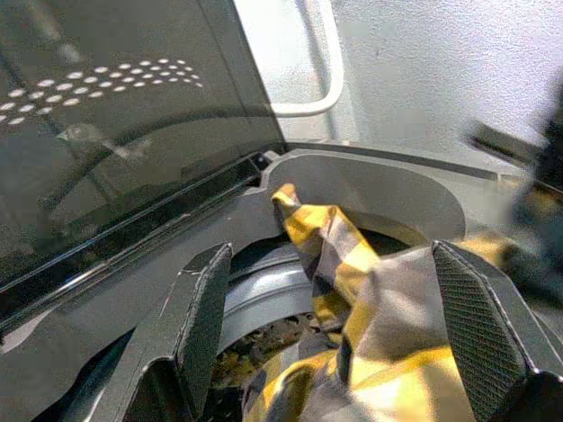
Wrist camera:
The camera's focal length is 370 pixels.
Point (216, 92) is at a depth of 40.7 centimetres.
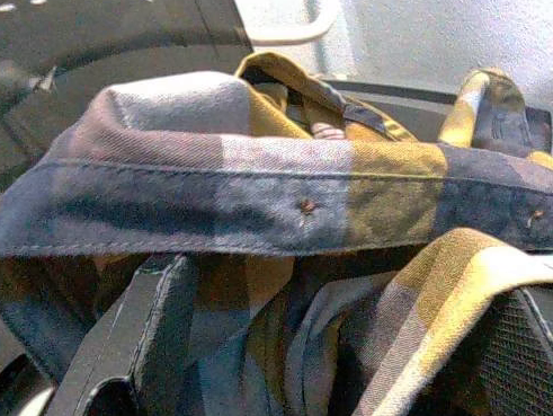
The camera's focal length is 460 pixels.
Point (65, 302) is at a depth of 10.2 centimetres.
